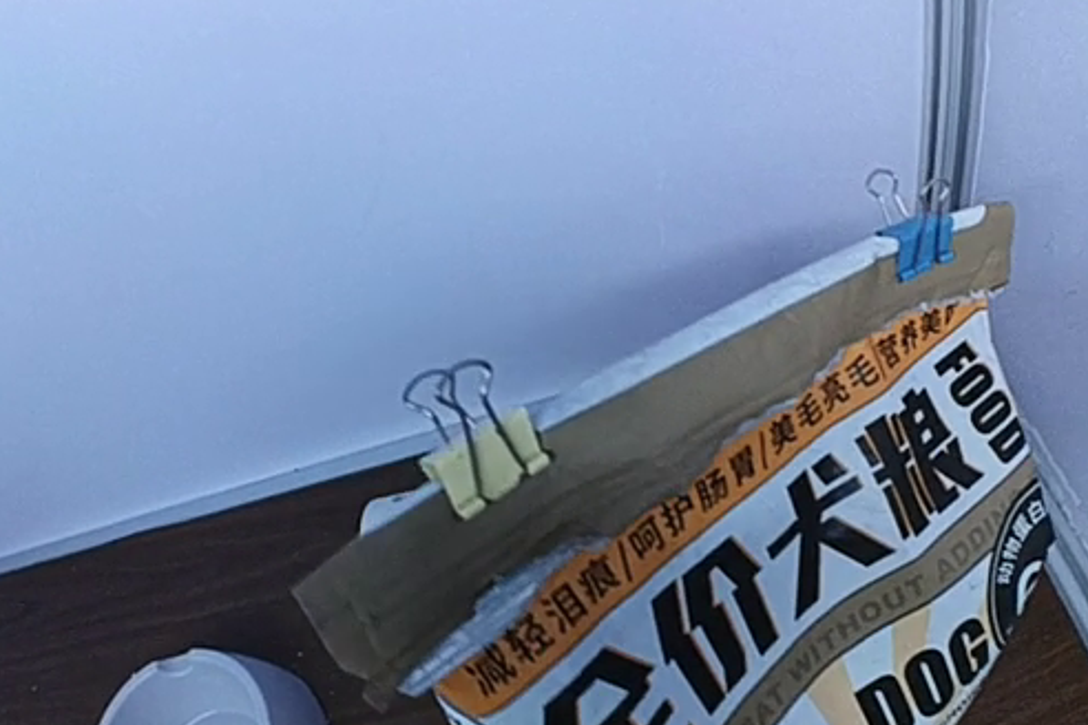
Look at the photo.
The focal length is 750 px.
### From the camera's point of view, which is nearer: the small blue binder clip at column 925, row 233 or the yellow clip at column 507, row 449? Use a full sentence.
Out of the small blue binder clip at column 925, row 233 and the yellow clip at column 507, row 449, closest to the camera is the yellow clip.

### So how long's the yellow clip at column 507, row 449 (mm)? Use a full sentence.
Judging from the image, the yellow clip at column 507, row 449 is about 24 mm long.

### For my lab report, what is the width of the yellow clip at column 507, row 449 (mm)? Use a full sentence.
The yellow clip at column 507, row 449 measures 15 mm across.

